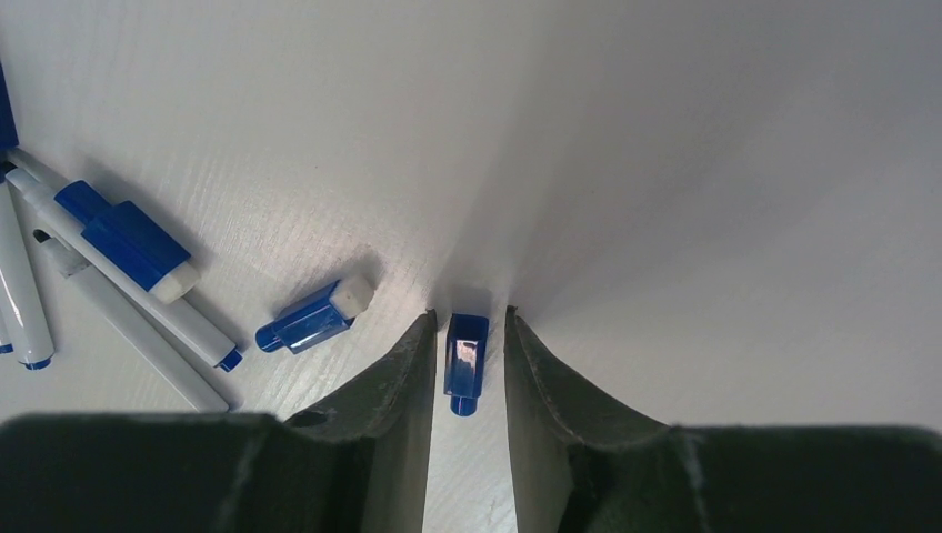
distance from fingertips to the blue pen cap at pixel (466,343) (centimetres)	0.8
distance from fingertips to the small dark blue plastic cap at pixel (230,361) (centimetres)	8.2
